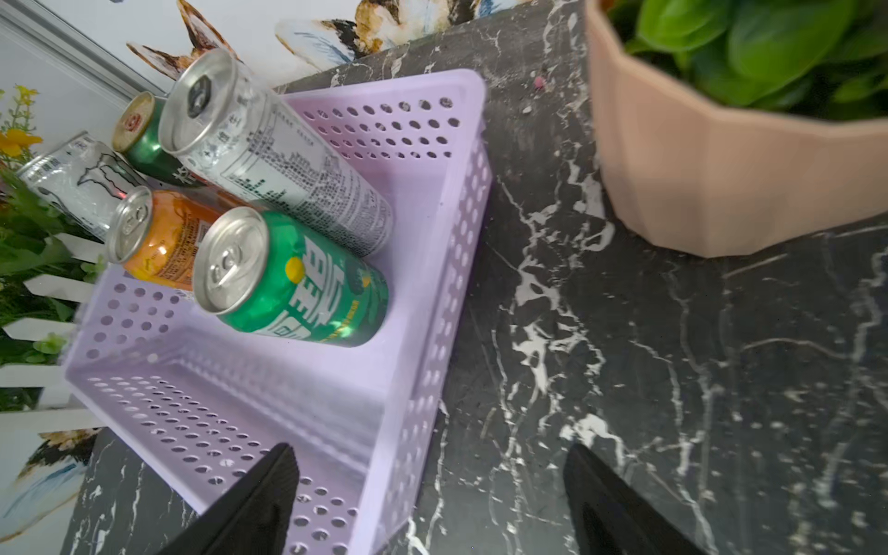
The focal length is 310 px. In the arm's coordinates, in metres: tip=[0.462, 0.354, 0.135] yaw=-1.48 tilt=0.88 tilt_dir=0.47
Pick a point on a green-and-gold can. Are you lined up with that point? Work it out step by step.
Green-and-gold can: at (282, 284)
Spot straight below the gripper: (506, 427)
Gap right in the image ≈ -0.093 m
Gap up in the image ≈ 0.069 m
Image right, in the arm's axes = (cos(yaw), sin(yaw)) = (cos(-1.48), sin(-1.48)) = (0.091, -0.996)
Image up, in the arm's axes = (-sin(yaw), cos(yaw)) = (0.996, 0.091)
Move = gap right · image right + gap up · image up = -0.093 · (0.091, -0.996) + 0.069 · (0.996, 0.091) = (0.060, 0.099) m
New position = tip + move = (0.462, 0.354) + (0.060, 0.099) = (0.522, 0.453) m
Length of the move = √(0.060² + 0.099²) = 0.116 m
Lined up (within 0.02 m)? 0.116 ≥ 0.02, so no
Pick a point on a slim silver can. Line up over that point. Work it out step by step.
Slim silver can: at (232, 132)
Spot straight below the gripper: (506, 427)
Gap right in the image ≈ -0.101 m
Gap up in the image ≈ 0.134 m
Image right, in the arm's axes = (cos(yaw), sin(yaw)) = (cos(-1.48), sin(-1.48)) = (0.091, -0.996)
Image up, in the arm's axes = (-sin(yaw), cos(yaw)) = (0.996, 0.091)
Move = gap right · image right + gap up · image up = -0.101 · (0.091, -0.996) + 0.134 · (0.996, 0.091) = (0.124, 0.113) m
New position = tip + move = (0.462, 0.354) + (0.124, 0.113) = (0.586, 0.467) m
Length of the move = √(0.124² + 0.113²) = 0.168 m
Lined up already (within 0.02 m)? 0.168 ≥ 0.02, so no
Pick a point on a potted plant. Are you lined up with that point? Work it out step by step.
Potted plant: at (741, 91)
Spot straight below the gripper: (506, 427)
Gap right in the image ≈ 0.097 m
Gap up in the image ≈ 0.099 m
Image right, in the arm's axes = (cos(yaw), sin(yaw)) = (cos(-1.48), sin(-1.48)) = (0.091, -0.996)
Image up, in the arm's axes = (-sin(yaw), cos(yaw)) = (0.996, 0.091)
Move = gap right · image right + gap up · image up = 0.097 · (0.091, -0.996) + 0.099 · (0.996, 0.091) = (0.107, -0.088) m
New position = tip + move = (0.462, 0.354) + (0.107, -0.088) = (0.569, 0.266) m
Length of the move = √(0.107² + (-0.088)²) = 0.139 m
Lined up (within 0.02 m)? 0.139 ≥ 0.02, so no
